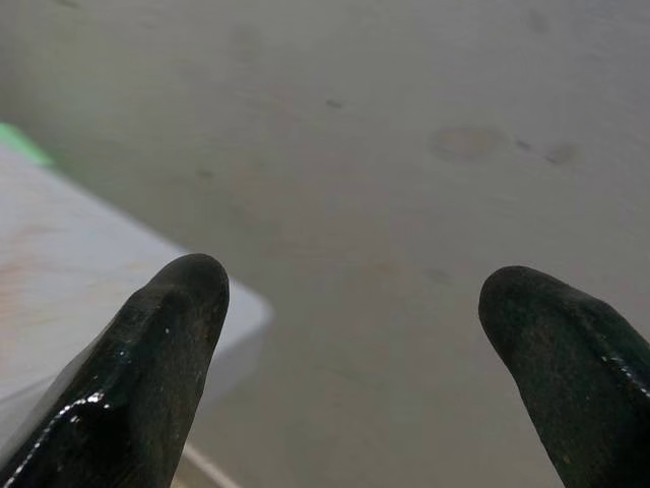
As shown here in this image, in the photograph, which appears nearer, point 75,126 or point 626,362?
point 626,362

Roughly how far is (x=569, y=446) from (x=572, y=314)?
2.3 centimetres

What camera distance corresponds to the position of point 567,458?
72mm

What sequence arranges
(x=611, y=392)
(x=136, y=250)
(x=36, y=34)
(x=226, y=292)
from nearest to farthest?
(x=611, y=392), (x=226, y=292), (x=136, y=250), (x=36, y=34)

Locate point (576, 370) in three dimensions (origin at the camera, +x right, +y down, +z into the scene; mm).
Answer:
(41, 21, 69)

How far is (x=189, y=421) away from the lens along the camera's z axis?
3.22 inches

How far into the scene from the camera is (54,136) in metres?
0.930

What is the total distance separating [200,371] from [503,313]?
2.63 inches

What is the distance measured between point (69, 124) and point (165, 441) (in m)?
1.043

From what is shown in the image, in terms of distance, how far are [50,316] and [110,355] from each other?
0.217 m

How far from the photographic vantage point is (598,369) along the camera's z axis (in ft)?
0.211

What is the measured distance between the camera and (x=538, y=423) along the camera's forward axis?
80mm

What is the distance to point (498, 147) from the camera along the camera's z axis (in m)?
0.471

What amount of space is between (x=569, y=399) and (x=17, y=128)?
1221 mm

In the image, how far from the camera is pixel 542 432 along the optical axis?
79 millimetres

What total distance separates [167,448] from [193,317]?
0.023m

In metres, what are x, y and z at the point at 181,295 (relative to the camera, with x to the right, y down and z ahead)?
(-0.027, 0.009, 0.076)

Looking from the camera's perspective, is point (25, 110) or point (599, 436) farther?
point (25, 110)

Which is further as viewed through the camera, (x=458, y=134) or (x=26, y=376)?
(x=458, y=134)

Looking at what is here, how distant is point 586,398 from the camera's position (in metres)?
0.067

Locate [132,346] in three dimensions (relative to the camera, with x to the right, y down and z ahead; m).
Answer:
(-0.030, 0.015, 0.062)

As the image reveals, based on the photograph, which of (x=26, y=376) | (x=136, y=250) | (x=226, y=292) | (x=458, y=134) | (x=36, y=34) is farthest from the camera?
(x=36, y=34)

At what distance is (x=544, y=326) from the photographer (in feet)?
0.256
